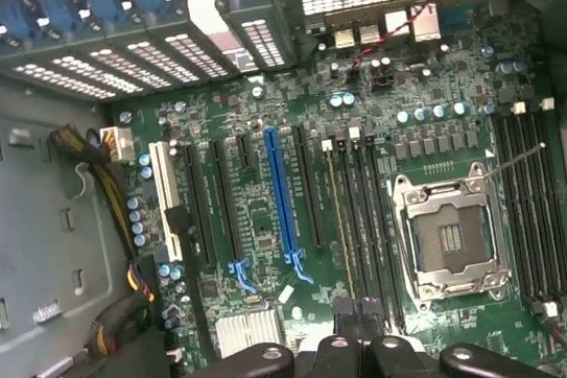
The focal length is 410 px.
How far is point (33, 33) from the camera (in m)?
0.189
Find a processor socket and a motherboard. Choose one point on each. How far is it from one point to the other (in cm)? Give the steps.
Processor socket: at (449, 220), depth ≈ 29.8 cm
Motherboard: at (398, 176), depth ≈ 30.0 cm
Offset across the image ≈ 4.9 cm
Depth offset = 30.0 − 29.8 = 0.2 cm
Straight-line distance = √(offset across the image² + depth offset²) = √(4.9² + 0.2²) = 4.9 cm
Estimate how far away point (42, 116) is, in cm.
24.0
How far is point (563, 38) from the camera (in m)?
0.275
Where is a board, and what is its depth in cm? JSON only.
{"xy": [303, 96], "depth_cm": 30.1}
